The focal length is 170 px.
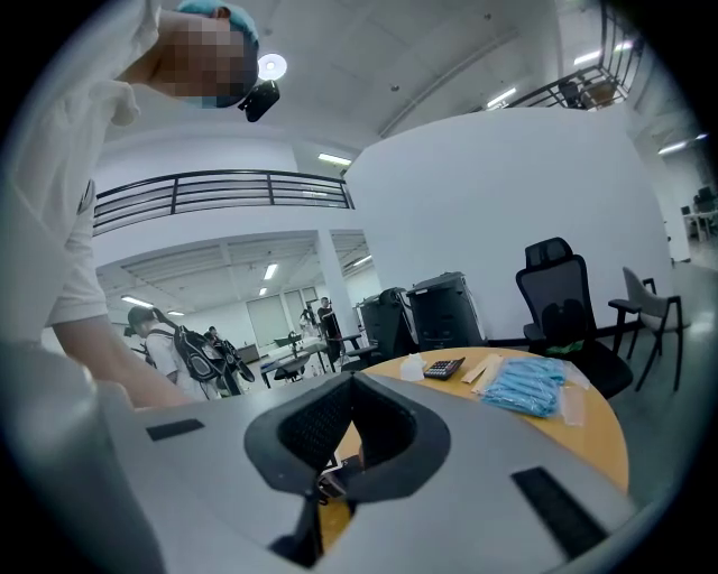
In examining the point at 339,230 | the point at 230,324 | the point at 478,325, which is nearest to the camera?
the point at 478,325

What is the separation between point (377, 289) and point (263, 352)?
4.224 meters

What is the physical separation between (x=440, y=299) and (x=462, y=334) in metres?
0.396

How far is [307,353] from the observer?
7.047 ft

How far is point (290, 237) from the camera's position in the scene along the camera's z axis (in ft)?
8.024

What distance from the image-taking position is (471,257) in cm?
177.4

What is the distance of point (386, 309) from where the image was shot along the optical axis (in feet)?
5.692

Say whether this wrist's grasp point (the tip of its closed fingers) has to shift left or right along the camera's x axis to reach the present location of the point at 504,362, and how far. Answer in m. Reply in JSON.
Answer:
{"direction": "right", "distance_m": 0.478}

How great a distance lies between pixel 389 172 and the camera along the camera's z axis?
2.332 meters

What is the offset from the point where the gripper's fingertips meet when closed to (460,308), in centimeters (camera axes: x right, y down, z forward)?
(95.4, 15.3, 133.4)

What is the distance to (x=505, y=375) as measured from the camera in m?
0.362

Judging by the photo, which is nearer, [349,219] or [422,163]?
[422,163]

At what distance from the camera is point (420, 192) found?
2.068 metres

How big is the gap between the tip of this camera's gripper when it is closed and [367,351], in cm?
128.4

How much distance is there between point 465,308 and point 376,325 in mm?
1064

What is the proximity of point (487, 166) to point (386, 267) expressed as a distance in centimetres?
198.5

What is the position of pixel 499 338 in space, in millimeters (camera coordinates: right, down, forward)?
(1678, 612, 1637)

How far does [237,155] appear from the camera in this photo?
216.6 cm

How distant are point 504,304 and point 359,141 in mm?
5228

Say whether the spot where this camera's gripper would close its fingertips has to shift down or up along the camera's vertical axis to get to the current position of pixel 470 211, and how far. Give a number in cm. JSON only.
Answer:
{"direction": "up", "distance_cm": 93.0}

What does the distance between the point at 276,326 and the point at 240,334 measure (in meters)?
1.167

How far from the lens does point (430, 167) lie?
186.9cm

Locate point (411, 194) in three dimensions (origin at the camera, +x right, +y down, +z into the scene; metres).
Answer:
(0.738, -1.312, 2.176)

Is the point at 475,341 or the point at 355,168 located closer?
the point at 475,341

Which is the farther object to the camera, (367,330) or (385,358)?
(367,330)

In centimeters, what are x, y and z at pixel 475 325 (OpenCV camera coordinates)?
(118.0, 39.6, 150.8)

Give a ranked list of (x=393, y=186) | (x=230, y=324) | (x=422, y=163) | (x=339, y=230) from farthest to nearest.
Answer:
(x=230, y=324), (x=339, y=230), (x=393, y=186), (x=422, y=163)
